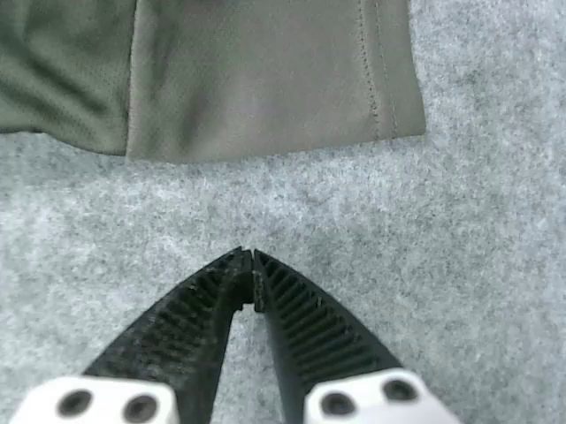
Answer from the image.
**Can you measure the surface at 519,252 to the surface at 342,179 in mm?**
About 68 millimetres

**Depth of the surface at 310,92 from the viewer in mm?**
About 142 millimetres

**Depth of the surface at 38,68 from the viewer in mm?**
About 135 millimetres

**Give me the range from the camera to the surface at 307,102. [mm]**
About 142 millimetres

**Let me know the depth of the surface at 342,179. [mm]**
About 141 millimetres

